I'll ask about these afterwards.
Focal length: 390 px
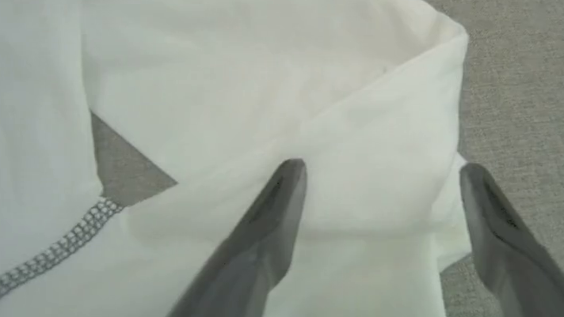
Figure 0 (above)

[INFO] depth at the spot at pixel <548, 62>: 6.6 in.
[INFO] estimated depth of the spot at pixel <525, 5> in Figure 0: 7.2 in.
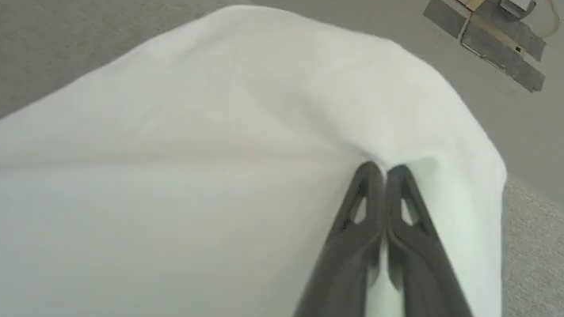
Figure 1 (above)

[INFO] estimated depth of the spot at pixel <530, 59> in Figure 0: 6.6 in.
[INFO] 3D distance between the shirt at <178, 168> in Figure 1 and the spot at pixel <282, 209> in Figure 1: 1.5 in.
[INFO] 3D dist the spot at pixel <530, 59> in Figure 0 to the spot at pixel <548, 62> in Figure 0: 0.4 in.
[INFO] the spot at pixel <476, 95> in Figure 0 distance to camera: 6.4 in.
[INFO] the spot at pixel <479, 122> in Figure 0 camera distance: 6.2 in.
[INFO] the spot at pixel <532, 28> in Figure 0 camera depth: 7.0 in.
